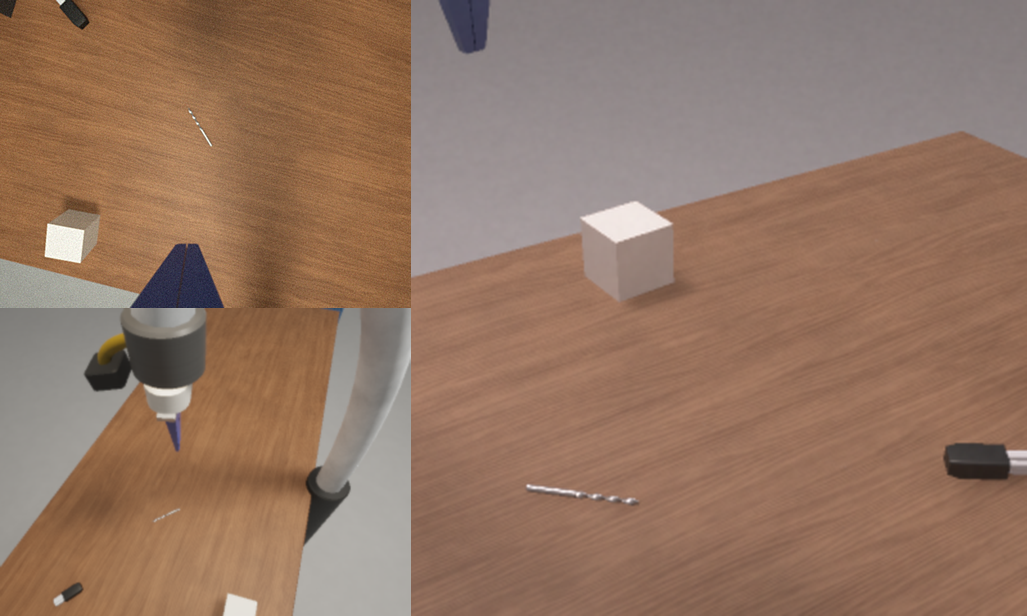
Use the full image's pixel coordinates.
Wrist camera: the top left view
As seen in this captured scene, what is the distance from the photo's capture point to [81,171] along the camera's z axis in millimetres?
346

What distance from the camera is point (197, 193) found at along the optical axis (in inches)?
13.77

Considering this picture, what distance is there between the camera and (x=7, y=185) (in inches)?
13.84

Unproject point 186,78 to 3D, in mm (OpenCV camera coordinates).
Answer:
(-25, -101, 323)

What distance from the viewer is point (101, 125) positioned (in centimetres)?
33.5

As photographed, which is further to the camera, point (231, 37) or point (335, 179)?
point (335, 179)

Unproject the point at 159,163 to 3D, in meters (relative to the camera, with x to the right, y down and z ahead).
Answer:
(-0.066, 0.014, 0.343)

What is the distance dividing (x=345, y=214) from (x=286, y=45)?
0.833 feet

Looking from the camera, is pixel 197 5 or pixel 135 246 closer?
pixel 197 5

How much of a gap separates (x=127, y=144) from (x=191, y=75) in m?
0.131

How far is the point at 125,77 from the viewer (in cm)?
32.3

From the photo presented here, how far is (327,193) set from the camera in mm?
347

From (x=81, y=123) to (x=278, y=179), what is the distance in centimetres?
28.8

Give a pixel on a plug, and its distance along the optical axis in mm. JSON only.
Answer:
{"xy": [74, 13], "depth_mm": 299}

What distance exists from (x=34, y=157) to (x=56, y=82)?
0.111 m

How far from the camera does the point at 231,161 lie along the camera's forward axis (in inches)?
13.42

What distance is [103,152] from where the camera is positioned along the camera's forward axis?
1.120ft

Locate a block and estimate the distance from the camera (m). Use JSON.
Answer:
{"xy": [72, 235], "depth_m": 0.312}

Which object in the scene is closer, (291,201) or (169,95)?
(169,95)
